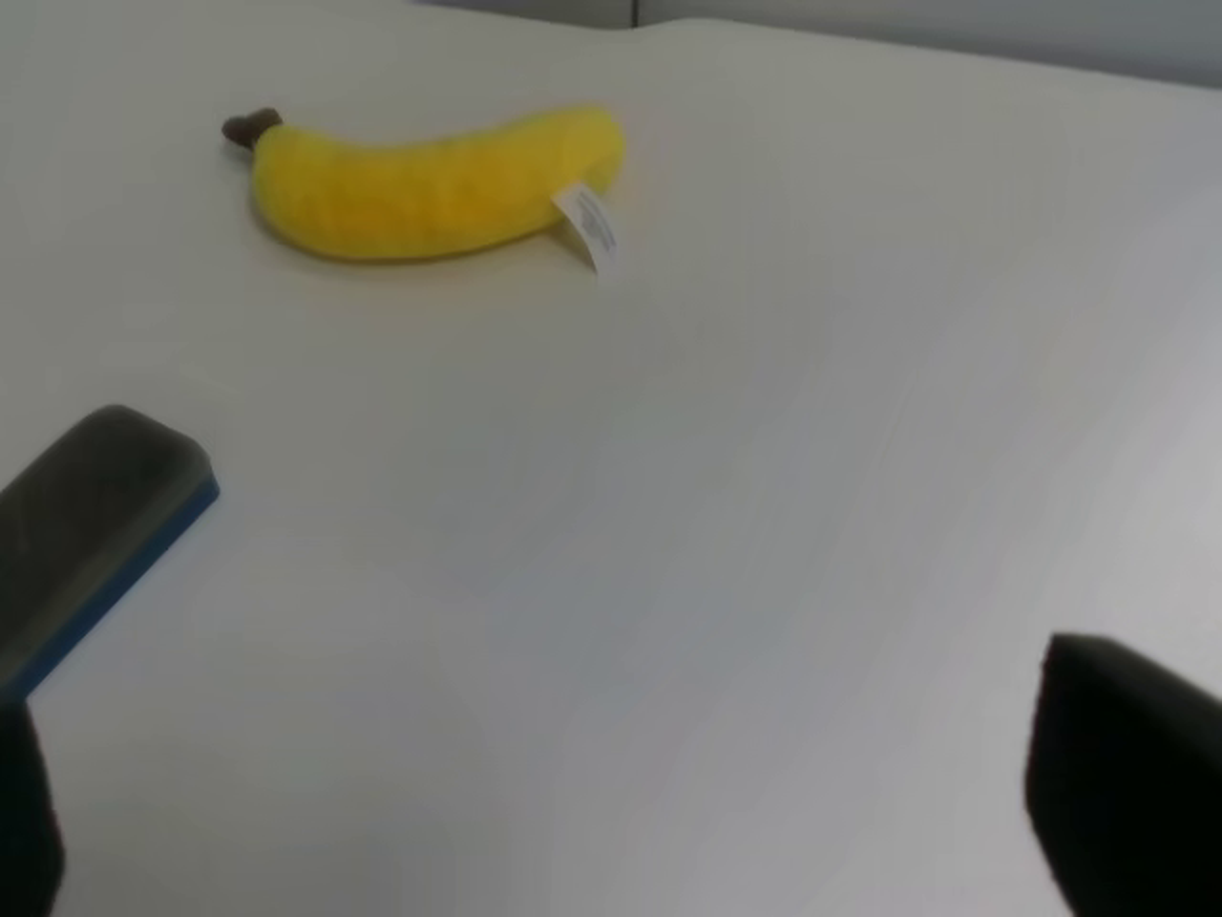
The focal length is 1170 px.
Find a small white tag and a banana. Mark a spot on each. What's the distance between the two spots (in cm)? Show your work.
Small white tag: at (579, 201), depth ≈ 49.1 cm
Banana: at (455, 195), depth ≈ 47.1 cm
Difference in the image plane ≈ 4.9 cm
Depth difference = 49.1 − 47.1 = 2.0 cm
Total distance = √(difference in the image plane² + depth difference²) = √(4.9² + 2.0²) = 5.3 cm
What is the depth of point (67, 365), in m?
0.465
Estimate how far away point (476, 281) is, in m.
0.492
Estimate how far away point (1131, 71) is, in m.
0.583
